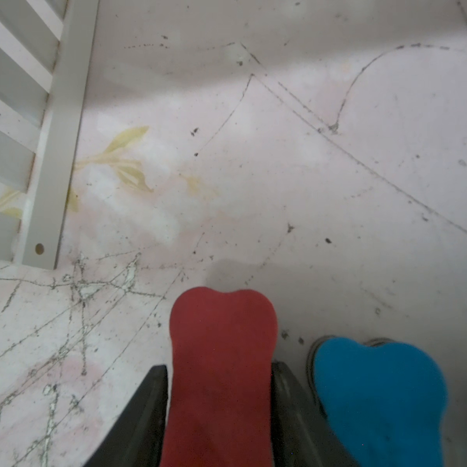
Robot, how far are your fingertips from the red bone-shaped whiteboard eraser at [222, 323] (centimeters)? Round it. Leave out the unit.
2

